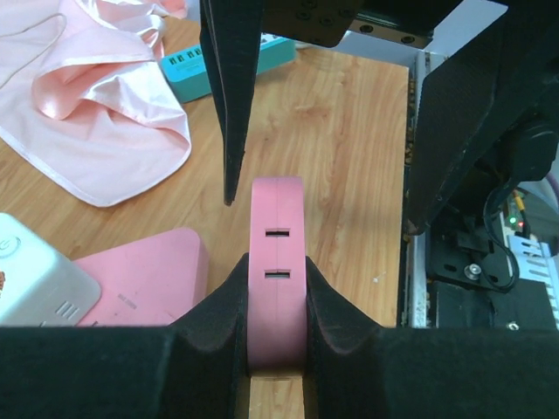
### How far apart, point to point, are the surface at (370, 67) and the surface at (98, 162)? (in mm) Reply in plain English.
Approximately 381 mm.

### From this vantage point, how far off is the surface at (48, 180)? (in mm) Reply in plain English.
Close to 346 mm.

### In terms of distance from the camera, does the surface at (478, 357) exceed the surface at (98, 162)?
no

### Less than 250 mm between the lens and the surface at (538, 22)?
yes

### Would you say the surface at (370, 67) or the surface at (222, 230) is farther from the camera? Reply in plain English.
Farther: the surface at (370, 67)

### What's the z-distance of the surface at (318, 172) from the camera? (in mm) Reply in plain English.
I'd estimate 386 mm.

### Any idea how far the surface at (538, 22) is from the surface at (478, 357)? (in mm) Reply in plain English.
Straight line: 121 mm.

